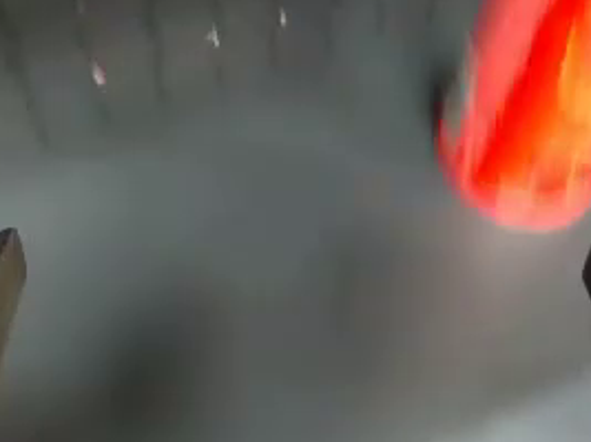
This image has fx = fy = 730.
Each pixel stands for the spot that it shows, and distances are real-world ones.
> What's the length of the vector from point (470, 272) to point (147, 370)?
12 cm.
> What's the length of the vector from point (322, 98) to point (567, 317)?
13 cm.
> What's the length of the vector from point (390, 292) to point (54, 149)?
14 cm.
> Can you tell if point (567, 317) is closer to the camera than point (322, 98)?
Yes.
> Estimate the camera's range to point (470, 272).
26 cm.
> what depth is point (147, 370) at
24 cm.
> From this vantage point, how far off is point (233, 173)?
28 cm.
> depth of point (54, 149)
28 cm.
